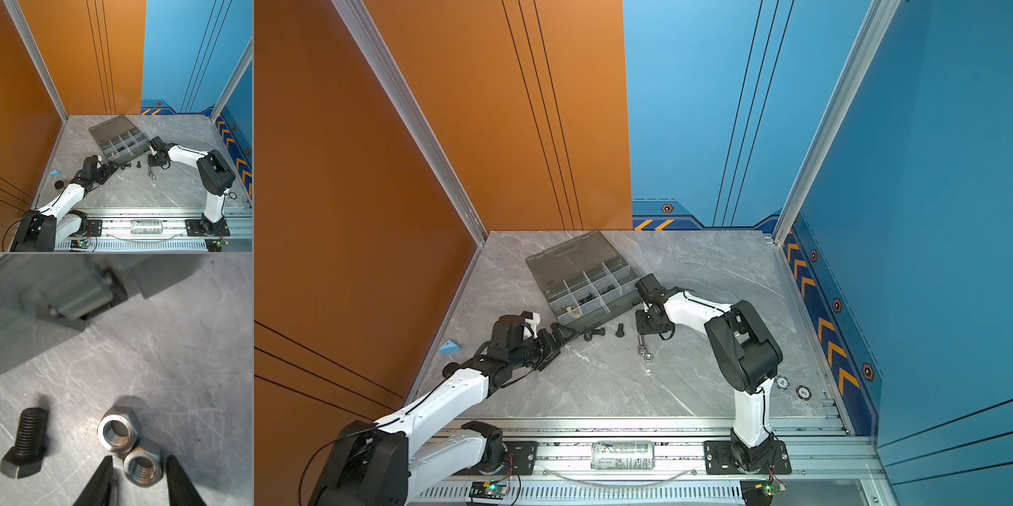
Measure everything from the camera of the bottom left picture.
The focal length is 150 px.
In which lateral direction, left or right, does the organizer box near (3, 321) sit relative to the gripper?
left
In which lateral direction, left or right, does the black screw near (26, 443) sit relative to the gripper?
left
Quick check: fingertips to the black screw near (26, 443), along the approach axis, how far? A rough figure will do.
1 cm
